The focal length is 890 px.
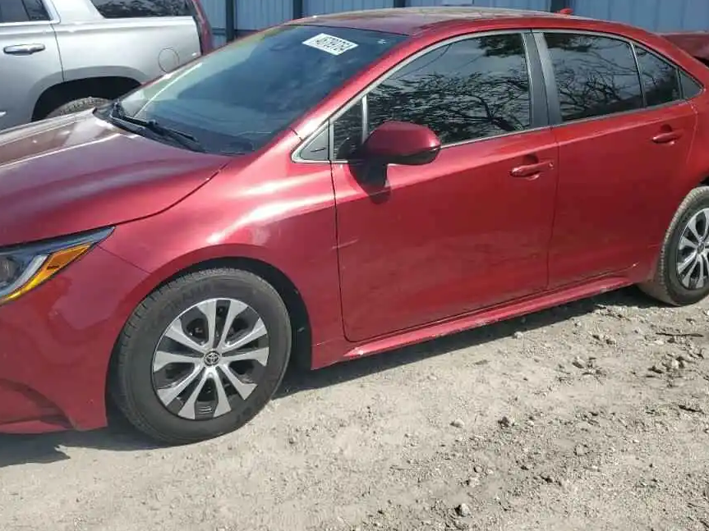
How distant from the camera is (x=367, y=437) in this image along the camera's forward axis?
361 centimetres

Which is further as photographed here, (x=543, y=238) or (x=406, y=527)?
(x=543, y=238)

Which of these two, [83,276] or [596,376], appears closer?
[83,276]

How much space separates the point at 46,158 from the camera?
363cm

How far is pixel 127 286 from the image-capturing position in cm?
309

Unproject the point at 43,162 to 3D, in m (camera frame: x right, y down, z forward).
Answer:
(-1.27, -0.42, 3.58)

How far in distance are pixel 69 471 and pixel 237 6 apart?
43.4 ft

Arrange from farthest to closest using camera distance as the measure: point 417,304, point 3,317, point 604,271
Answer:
point 604,271
point 417,304
point 3,317

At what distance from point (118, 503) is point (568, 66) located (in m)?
2.92

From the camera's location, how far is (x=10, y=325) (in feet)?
9.89

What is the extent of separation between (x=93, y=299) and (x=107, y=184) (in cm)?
48

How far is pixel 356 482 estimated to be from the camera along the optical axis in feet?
10.8

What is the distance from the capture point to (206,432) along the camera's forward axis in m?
3.45

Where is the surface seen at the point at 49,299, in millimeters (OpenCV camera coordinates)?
(-1050, 119, 3035)

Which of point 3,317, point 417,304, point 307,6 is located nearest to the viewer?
point 3,317

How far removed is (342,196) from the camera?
11.7 feet

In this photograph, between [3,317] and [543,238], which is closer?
[3,317]

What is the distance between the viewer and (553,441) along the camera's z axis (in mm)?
3668

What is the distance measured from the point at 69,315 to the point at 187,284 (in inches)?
16.9

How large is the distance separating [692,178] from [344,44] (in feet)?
6.88

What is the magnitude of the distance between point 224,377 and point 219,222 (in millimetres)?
607

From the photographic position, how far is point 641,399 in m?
4.08

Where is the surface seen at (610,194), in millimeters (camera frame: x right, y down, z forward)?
(1265, -352, 4483)
